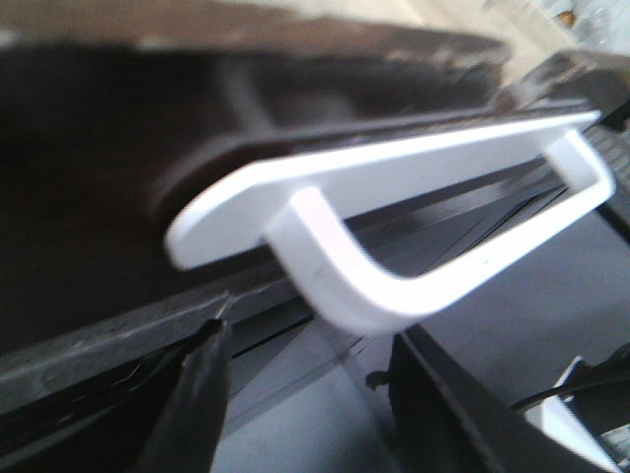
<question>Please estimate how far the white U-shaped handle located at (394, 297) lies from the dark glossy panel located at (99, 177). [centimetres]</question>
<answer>5.4 cm</answer>
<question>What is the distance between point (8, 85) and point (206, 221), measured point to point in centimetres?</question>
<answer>3.4 cm</answer>
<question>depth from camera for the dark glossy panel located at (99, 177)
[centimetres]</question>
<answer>5.8 cm</answer>
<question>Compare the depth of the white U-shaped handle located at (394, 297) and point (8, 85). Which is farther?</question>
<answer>the white U-shaped handle located at (394, 297)</answer>
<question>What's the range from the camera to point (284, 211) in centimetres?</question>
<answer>8.4 cm</answer>
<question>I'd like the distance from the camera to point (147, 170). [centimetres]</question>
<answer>6.2 cm</answer>
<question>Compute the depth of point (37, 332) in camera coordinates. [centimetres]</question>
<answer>9.2 cm</answer>
